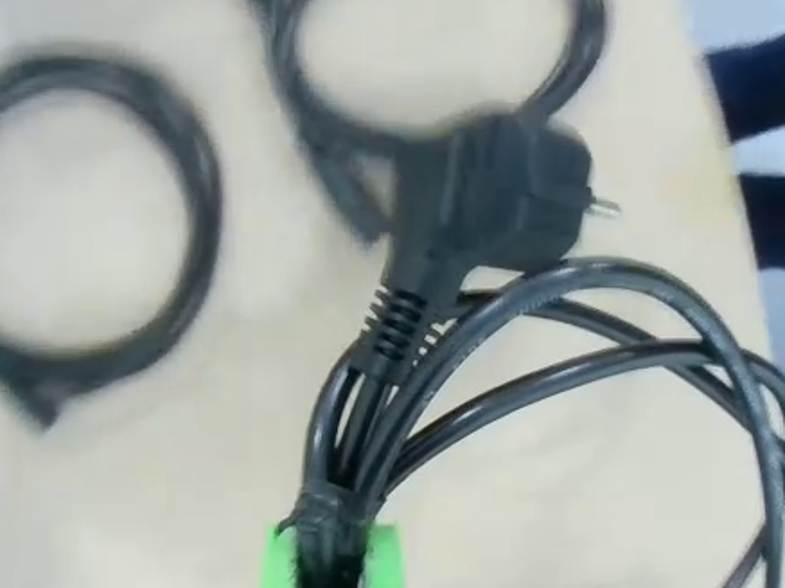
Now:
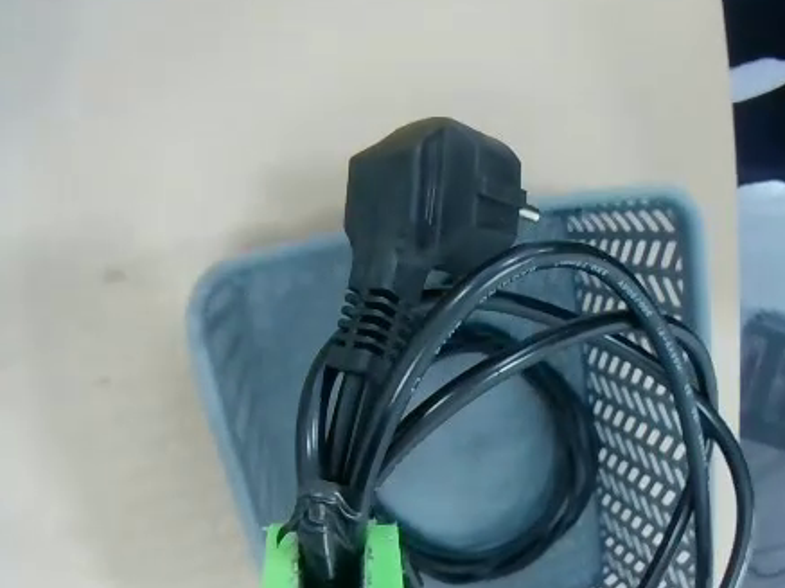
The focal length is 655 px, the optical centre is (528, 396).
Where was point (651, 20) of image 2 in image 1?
[723, 486]
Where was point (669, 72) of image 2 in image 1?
[749, 539]
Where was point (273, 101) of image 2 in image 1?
out of view
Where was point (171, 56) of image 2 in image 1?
out of view
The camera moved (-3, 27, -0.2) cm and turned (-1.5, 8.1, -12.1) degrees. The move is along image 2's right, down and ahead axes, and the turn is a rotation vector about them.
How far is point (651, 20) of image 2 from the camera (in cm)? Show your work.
Match in image 1: (723, 486)
Lens distortion: too large to triangulate
Estimated depth ≈ 33.4 cm
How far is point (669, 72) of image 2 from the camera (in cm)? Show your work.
Match in image 1: (749, 539)
Lens distortion: too large to triangulate
Estimated depth ≈ 34.0 cm
